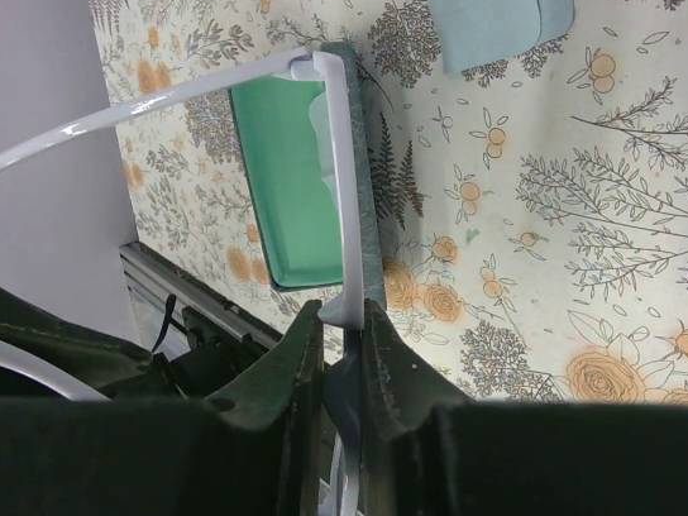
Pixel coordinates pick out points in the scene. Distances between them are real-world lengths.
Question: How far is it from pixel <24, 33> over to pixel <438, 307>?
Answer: 61.4 centimetres.

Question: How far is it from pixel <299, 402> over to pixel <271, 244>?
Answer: 29.3 centimetres.

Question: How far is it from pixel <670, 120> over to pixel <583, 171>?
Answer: 4.2 centimetres.

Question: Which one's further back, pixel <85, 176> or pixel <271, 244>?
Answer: Pixel <85, 176>.

